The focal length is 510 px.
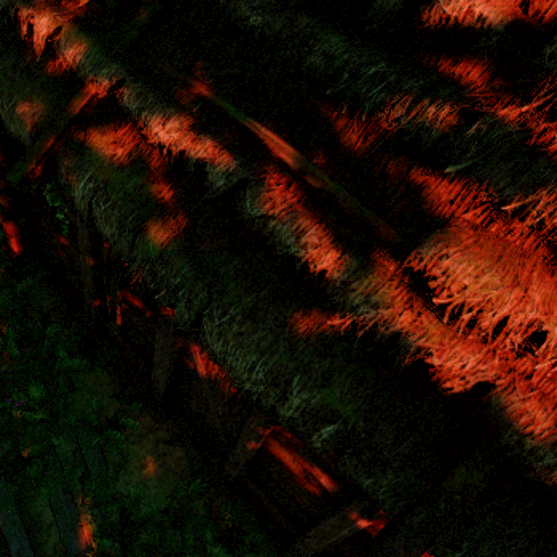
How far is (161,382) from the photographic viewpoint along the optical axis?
6.22 m

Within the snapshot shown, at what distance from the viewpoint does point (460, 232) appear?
330 cm

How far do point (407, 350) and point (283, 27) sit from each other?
8.04 ft

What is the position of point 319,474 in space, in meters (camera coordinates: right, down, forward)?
(0.35, 1.81, 4.78)

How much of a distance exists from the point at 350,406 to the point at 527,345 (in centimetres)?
113

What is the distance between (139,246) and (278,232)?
113 centimetres

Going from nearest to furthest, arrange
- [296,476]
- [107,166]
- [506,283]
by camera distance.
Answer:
[506,283] → [107,166] → [296,476]

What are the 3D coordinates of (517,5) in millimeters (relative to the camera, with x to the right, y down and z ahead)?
(1508, -1744, 3380)

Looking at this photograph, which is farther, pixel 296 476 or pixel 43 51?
pixel 296 476

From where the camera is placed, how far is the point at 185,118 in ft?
12.7

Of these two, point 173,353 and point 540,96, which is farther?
point 173,353

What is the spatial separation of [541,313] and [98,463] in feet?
17.4

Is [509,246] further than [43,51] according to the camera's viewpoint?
No

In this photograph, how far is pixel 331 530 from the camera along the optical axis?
4.99 meters

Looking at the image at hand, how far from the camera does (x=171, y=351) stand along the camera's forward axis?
5.67 meters

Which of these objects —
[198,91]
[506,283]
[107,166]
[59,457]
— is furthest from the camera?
[59,457]

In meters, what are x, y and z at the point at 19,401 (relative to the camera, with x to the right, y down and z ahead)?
(-3.28, 1.55, 6.20)

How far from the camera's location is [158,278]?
151 inches

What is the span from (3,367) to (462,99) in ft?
20.8

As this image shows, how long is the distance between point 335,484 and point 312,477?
1.17ft

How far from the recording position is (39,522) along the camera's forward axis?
570 cm

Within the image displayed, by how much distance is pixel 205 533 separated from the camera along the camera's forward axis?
19.6ft

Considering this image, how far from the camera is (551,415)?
3023mm
